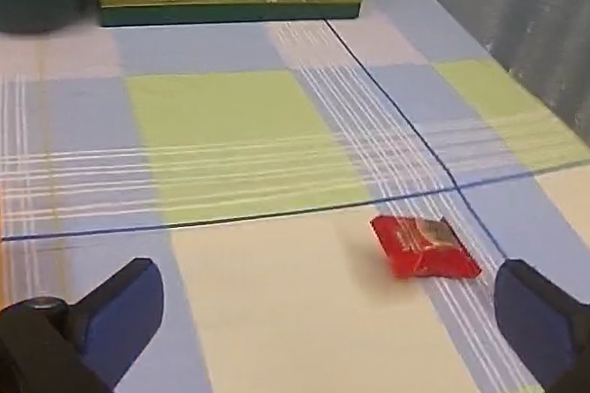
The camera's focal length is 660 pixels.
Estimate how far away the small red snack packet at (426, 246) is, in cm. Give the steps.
Physical size ≈ 3.9 cm
Endpoints: (426, 220), (426, 279)
Size in the image = 279 - 220 = 59 px
Distance = focal length × physical size / size in the image = 660 × 3.9 / 59 = 43.6 cm
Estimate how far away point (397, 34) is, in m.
0.702
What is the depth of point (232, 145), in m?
0.495
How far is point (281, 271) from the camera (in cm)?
40.3
